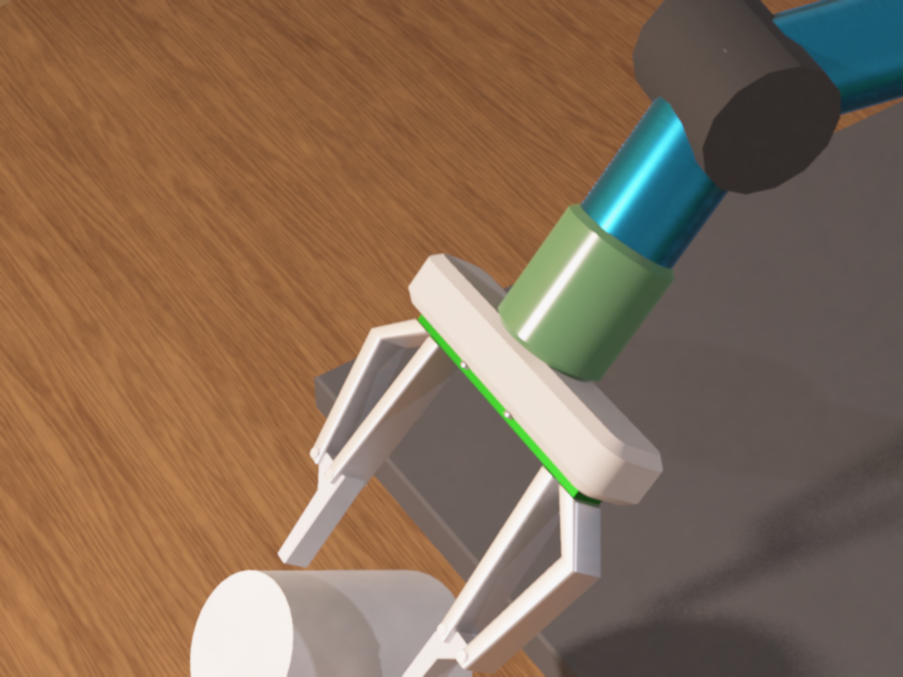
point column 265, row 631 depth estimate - 63.1 cm
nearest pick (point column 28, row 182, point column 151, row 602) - point column 151, row 602
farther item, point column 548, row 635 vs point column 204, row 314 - point column 204, row 314
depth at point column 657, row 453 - 59.2 cm
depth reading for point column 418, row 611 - 66.9 cm
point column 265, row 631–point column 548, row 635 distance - 23.6 cm
